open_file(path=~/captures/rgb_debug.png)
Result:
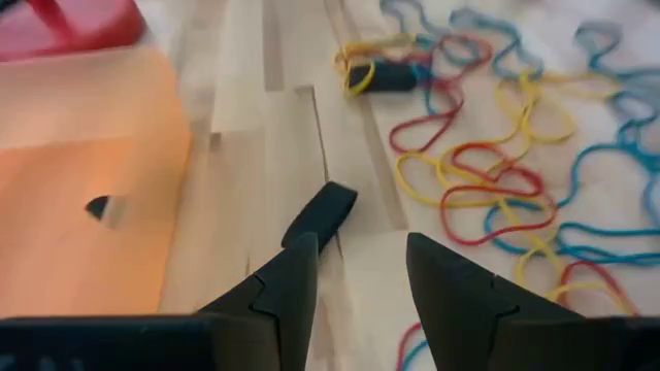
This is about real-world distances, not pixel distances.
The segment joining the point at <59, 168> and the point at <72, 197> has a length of 3.7 cm.
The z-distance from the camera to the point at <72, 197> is 23.3 cm.
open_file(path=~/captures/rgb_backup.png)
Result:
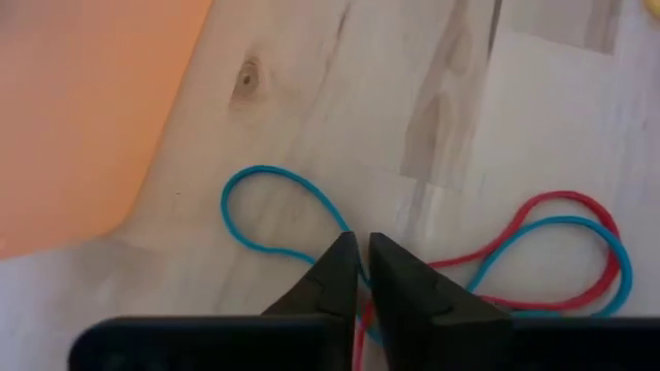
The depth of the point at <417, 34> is 12.4 cm.
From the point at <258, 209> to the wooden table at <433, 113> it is 7.1 cm.
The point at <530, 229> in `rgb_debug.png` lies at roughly 19.9 cm from the camera.
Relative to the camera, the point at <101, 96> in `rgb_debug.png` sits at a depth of 24.7 cm.
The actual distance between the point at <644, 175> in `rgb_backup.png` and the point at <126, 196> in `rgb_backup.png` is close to 17.8 cm.
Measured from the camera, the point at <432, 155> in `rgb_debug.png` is 23.9 cm away.
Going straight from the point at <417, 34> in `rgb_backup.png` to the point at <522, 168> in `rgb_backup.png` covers 6.2 cm.
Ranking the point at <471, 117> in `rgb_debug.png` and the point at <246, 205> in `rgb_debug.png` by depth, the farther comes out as the point at <471, 117> in `rgb_debug.png`.
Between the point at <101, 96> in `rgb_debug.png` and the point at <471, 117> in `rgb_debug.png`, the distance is 28.2 cm.
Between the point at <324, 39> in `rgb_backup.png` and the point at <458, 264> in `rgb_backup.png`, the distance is 9.3 cm.
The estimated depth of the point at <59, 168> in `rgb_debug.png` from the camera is 25.0 cm.
